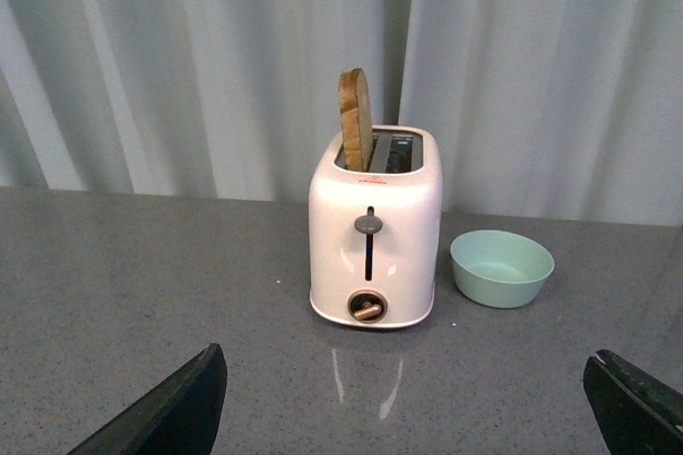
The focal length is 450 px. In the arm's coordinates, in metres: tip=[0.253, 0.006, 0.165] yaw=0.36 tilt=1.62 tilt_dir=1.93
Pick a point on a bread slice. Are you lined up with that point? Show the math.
Bread slice: at (356, 104)
Going straight down, the gripper lands: below the image
Error right in the image ≈ -0.013 m
Error up in the image ≈ 0.369 m
Image right, in the arm's axes = (cos(yaw), sin(yaw)) = (cos(0.36), sin(0.36)) = (0.936, 0.352)
Image up, in the arm's axes = (-sin(yaw), cos(yaw)) = (-0.352, 0.936)
Move = error right · image right + error up · image up = -0.013 · (0.936, 0.352) + 0.369 · (-0.352, 0.936) = (-0.142, 0.341) m
New position = tip + move = (0.253, 0.006) + (-0.142, 0.341) = (0.111, 0.347) m
Distance to move = √((-0.142)² + 0.341²) = 0.369 m
Lined up (within 0.02 m)? 0.369 ≥ 0.02, so no
